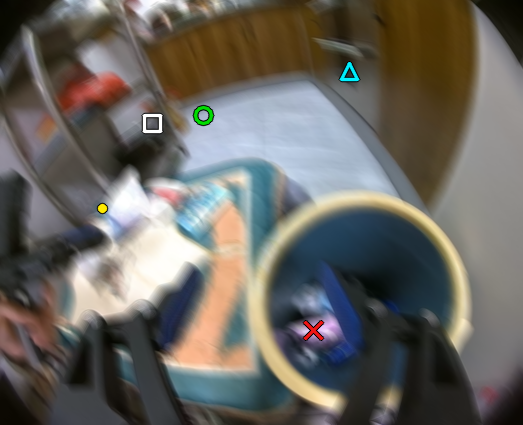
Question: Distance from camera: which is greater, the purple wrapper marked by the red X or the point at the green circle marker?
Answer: In terms of distance to the camera, between the purple wrapper marked by the red X and the point at the green circle marker the larger belongs to the point at the green circle marker.

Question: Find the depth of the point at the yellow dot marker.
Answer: The camera sees the point at the yellow dot marker at a depth of 44.5 centimetres.

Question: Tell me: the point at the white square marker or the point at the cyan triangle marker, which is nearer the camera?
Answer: Of the two, the point at the white square marker and the point at the cyan triangle marker, the one nearest the camera is the point at the cyan triangle marker.

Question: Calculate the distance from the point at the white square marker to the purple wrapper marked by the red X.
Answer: As the crow flies, the point at the white square marker to the purple wrapper marked by the red X is 106.5 centimetres.

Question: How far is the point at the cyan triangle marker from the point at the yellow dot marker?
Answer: distance from the point at the cyan triangle marker to the point at the yellow dot marker is roughly 101.6 centimetres

